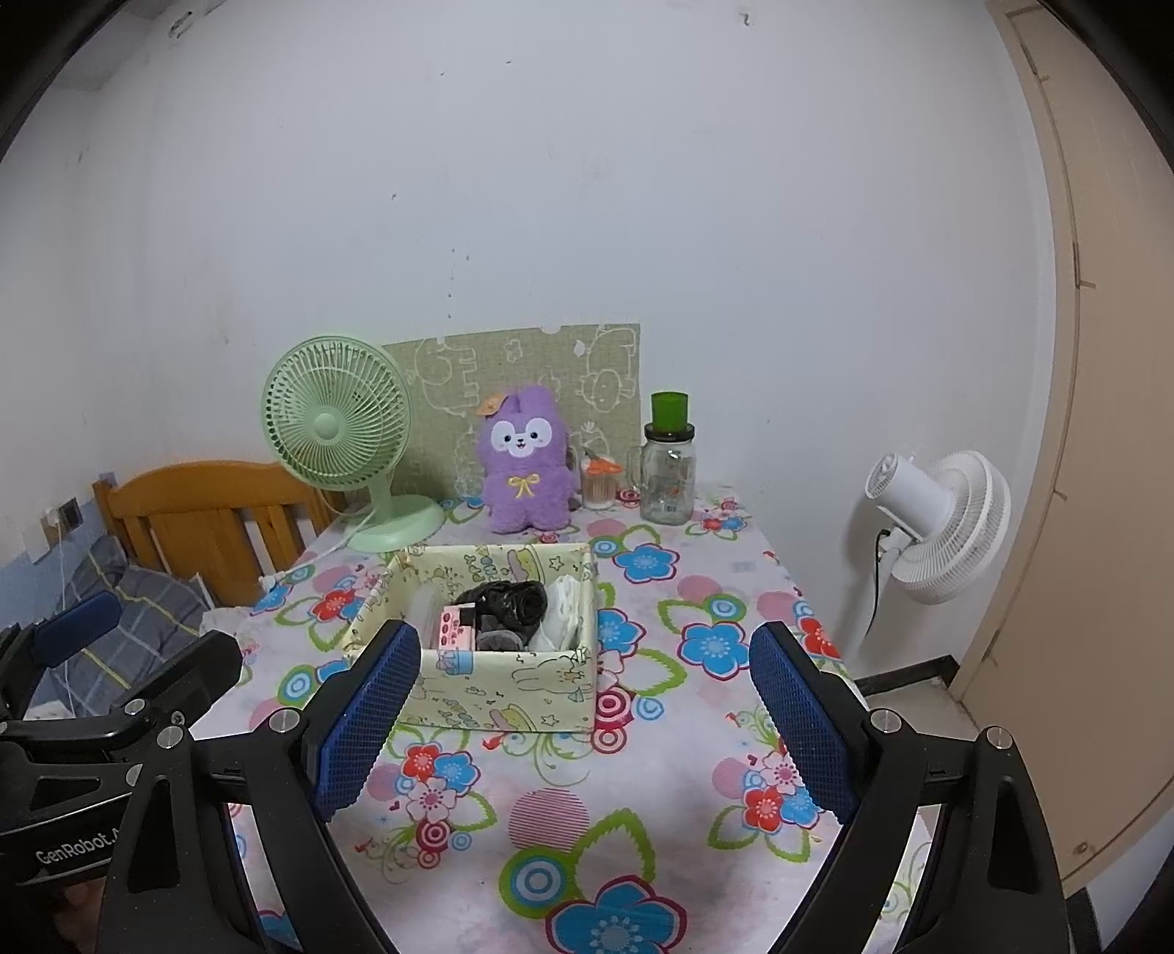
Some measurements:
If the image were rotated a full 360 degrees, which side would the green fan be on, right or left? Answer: left
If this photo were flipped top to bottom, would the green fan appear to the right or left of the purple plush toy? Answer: left
